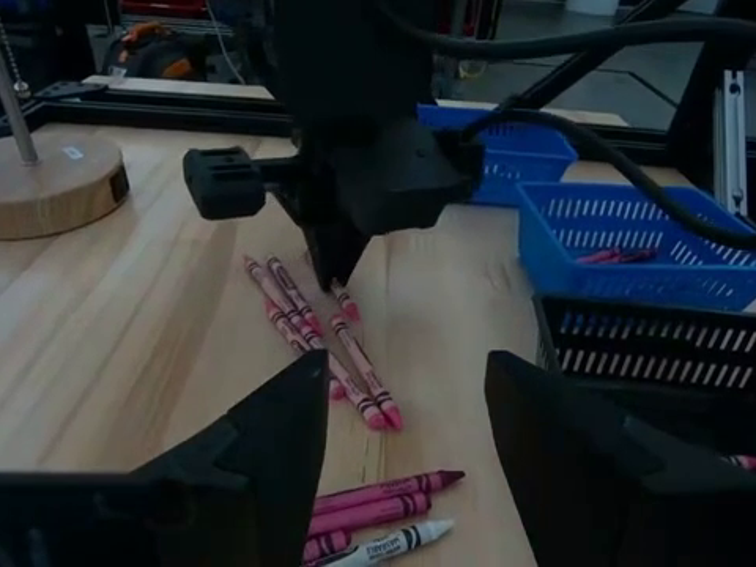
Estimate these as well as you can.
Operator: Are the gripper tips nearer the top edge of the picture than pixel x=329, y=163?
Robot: No.
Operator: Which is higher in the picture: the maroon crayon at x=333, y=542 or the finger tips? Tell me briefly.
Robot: The finger tips are higher in the picture.
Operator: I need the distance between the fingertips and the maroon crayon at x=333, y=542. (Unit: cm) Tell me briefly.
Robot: 13.6 cm.
